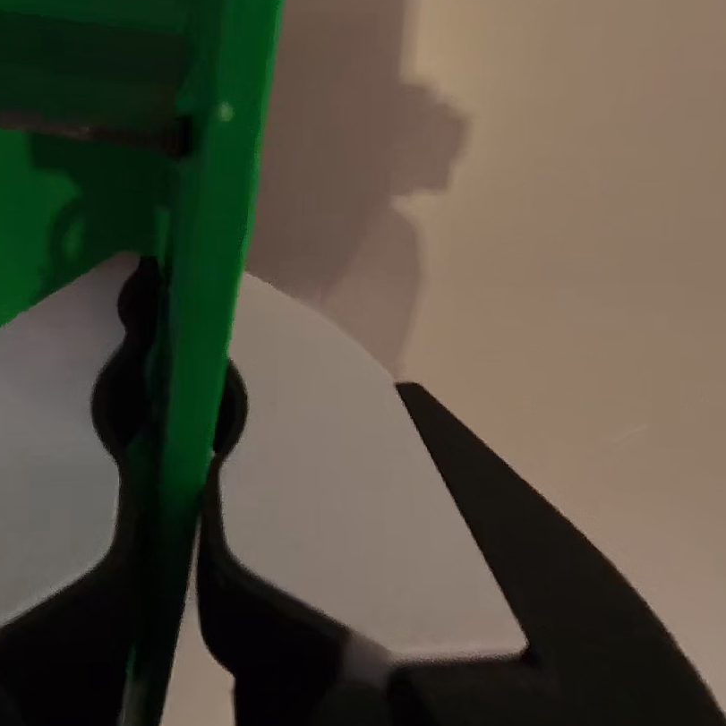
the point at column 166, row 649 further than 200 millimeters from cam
no
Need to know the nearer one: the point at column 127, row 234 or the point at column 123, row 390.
the point at column 123, row 390
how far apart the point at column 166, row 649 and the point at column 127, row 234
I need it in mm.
93 millimeters
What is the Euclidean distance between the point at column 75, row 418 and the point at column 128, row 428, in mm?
17 millimeters
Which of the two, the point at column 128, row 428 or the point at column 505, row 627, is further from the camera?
the point at column 128, row 428
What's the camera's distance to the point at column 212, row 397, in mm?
84 millimeters
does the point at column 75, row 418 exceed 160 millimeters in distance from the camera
no
